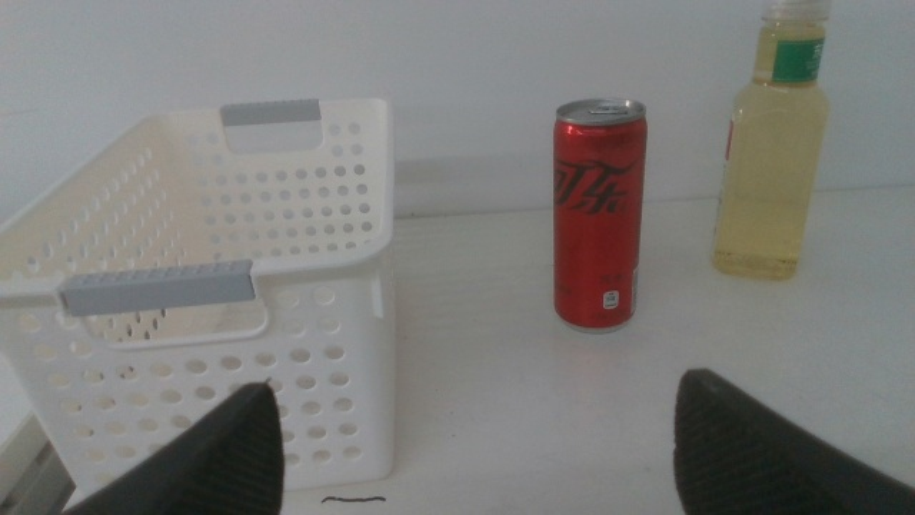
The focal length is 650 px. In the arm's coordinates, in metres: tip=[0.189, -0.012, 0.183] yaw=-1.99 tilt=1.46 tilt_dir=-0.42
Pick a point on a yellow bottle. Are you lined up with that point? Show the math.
Yellow bottle: at (774, 143)
Going straight down, the gripper lands: below the picture
Offset right in the picture: about 0.215 m
Offset up in the picture: about 0.334 m
Picture right, in the arm's axes = (cos(yaw), sin(yaw)) = (cos(-1.99), sin(-1.99)) = (-0.407, -0.913)
Picture up, in the arm's axes = (-sin(yaw), cos(yaw)) = (0.913, -0.407)
Move = offset right * picture right + offset up * picture up = 0.215 * (-0.407, -0.913) + 0.334 * (0.913, -0.407) = (0.217, -0.332) m
Goal = tip + move = (0.189, -0.012) + (0.217, -0.332) = (0.406, -0.344) m
Length of the move = sqrt(0.217^2 + (-0.332)^2) = 0.397 m
Lined up (within 0.02 m)? 0.397 >= 0.02, so no
